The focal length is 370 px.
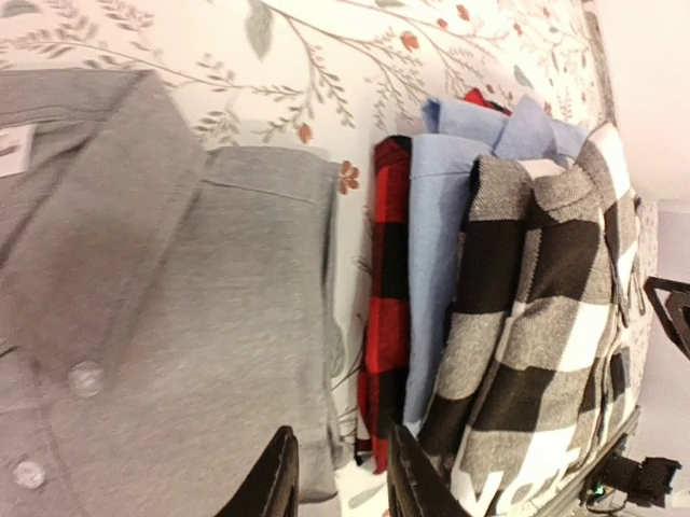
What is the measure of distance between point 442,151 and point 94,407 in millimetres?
181

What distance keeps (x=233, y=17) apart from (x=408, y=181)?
121 mm

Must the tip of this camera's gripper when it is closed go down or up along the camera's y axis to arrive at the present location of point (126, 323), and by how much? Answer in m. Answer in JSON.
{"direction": "up", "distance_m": 0.027}

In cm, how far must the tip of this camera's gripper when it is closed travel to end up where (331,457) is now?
8.9

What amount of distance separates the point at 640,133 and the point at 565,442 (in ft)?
1.235

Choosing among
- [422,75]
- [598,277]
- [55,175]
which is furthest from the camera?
[422,75]

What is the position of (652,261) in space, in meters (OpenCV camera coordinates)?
(0.583, 0.014, 0.519)

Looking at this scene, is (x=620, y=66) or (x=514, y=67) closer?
(x=514, y=67)

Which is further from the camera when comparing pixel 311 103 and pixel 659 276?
pixel 659 276

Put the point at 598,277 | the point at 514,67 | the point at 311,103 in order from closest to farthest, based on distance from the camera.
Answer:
the point at 598,277 < the point at 311,103 < the point at 514,67

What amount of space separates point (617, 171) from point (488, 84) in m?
0.131

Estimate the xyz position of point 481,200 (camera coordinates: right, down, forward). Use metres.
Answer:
(0.058, -0.022, 0.144)

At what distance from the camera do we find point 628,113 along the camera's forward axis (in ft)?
1.093

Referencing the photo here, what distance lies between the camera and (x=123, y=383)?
111mm

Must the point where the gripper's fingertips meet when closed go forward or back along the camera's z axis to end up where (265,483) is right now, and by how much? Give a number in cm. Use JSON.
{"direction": "back", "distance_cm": 2.9}

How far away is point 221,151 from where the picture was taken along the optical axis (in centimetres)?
13.8

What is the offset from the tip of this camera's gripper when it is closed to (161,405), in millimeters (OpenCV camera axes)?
(-69, 6, 26)

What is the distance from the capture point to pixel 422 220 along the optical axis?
16.4 centimetres

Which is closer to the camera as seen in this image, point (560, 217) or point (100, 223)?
point (100, 223)

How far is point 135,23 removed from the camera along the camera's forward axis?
128mm

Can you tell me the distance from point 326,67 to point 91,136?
0.400ft

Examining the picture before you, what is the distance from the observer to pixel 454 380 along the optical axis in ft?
0.487

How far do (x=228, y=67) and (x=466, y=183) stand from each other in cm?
12.5

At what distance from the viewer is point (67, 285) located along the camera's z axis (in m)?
0.098

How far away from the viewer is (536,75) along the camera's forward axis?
11.00 inches

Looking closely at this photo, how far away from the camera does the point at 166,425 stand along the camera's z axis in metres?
0.120

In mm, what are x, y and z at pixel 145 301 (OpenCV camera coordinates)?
(-70, 17, 118)
